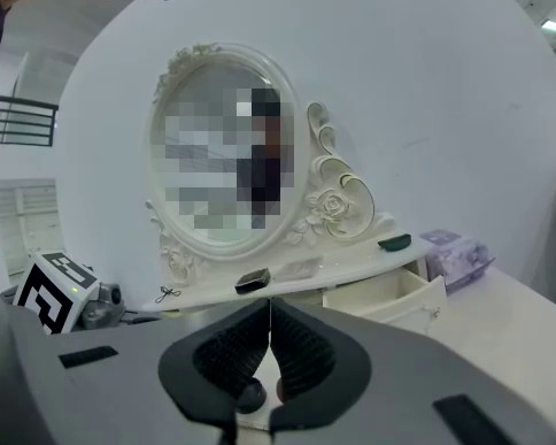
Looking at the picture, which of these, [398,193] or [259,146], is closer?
[398,193]

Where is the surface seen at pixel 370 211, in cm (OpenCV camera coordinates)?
(19.5, -2.3, 34.4)

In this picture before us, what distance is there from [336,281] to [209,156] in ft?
1.54

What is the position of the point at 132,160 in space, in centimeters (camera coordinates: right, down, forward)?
(-56.5, -23.8, 52.8)

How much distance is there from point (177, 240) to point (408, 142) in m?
0.69

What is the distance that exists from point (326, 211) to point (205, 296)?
35.0 centimetres

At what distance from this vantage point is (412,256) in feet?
0.73

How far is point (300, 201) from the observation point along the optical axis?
383mm

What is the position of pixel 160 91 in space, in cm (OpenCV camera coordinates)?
(-40.8, -45.5, 43.8)

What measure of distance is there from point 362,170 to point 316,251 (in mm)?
209

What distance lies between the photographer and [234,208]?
1.569 feet

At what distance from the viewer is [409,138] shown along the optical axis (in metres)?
0.32

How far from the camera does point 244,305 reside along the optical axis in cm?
10.0

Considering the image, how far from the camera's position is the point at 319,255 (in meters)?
0.37

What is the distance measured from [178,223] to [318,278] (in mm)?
447

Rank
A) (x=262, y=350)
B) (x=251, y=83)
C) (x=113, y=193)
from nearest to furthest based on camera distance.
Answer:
(x=262, y=350)
(x=251, y=83)
(x=113, y=193)

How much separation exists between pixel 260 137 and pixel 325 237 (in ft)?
1.00

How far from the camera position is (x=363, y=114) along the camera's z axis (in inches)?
13.30

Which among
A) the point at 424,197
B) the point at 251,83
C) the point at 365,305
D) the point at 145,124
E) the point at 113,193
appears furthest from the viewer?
the point at 113,193

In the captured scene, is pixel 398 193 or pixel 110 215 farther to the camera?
pixel 110 215

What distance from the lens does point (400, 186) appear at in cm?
34.5

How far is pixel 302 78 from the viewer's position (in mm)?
348

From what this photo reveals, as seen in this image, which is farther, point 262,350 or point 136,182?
point 136,182
